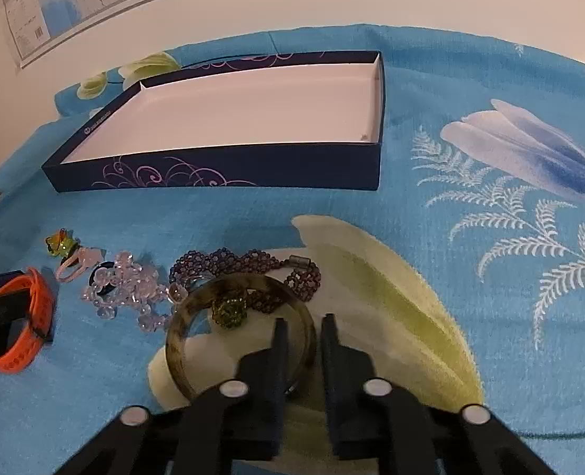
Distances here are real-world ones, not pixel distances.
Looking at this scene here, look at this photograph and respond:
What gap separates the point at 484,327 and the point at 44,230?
313 millimetres

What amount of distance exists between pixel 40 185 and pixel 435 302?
1.259 feet

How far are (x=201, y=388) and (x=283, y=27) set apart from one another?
0.41 m

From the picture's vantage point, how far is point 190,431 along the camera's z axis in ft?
0.18

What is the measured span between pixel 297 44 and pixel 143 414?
15.88 inches

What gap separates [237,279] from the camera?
142 millimetres

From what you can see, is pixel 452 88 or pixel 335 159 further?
pixel 452 88

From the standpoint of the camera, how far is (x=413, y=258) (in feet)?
0.48

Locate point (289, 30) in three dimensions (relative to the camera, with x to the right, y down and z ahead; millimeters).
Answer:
(-5, -265, 353)

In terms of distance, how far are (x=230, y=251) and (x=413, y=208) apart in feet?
0.33

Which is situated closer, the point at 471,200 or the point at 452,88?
the point at 471,200

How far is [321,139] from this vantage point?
22.8 cm

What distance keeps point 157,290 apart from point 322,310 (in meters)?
0.08

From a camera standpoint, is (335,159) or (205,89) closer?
(335,159)

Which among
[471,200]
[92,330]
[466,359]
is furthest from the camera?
[471,200]

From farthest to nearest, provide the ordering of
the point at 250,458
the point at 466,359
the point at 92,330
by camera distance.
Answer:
the point at 92,330
the point at 466,359
the point at 250,458

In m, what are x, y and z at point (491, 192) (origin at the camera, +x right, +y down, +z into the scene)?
(0.120, -0.028, 0.168)

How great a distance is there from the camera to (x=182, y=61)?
398 mm

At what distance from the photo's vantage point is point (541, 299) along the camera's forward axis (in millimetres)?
115

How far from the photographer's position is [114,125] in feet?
1.04

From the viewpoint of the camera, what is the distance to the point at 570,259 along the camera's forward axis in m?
0.12

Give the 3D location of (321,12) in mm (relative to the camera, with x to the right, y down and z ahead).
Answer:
(34, -283, 333)

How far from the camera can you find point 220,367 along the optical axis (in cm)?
12.3
